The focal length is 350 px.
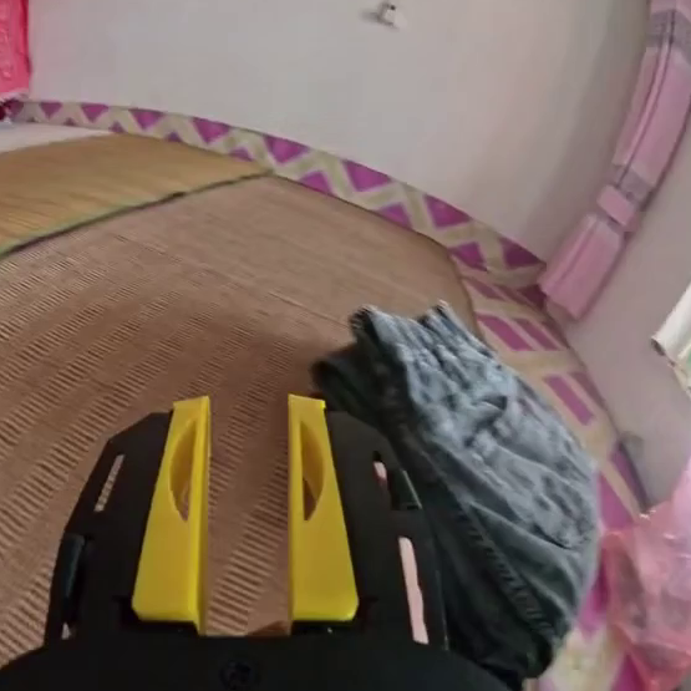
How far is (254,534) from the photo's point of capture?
0.30m

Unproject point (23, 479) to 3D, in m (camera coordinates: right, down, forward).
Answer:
(-0.296, 0.119, 0.218)

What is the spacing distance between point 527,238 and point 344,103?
1.29 meters

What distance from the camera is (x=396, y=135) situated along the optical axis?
6.172ft

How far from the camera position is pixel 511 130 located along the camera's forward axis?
179.0cm

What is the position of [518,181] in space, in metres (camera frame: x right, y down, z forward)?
(1.045, -0.961, 1.903)

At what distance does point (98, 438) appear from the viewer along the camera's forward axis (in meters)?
0.29

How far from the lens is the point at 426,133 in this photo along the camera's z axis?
1.86 metres

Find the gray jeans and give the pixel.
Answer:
(484, 472)

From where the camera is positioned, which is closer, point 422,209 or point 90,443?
point 90,443

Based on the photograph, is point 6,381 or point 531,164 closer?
point 6,381

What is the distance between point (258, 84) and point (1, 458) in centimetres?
232.5

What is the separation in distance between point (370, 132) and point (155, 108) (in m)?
1.40

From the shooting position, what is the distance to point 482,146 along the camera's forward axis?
185.2 centimetres

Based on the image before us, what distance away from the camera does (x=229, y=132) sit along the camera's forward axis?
76.05 inches

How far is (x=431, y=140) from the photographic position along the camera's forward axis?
1.87 metres

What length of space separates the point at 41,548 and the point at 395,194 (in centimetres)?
217.1

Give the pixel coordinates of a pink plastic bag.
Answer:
(690, 565)
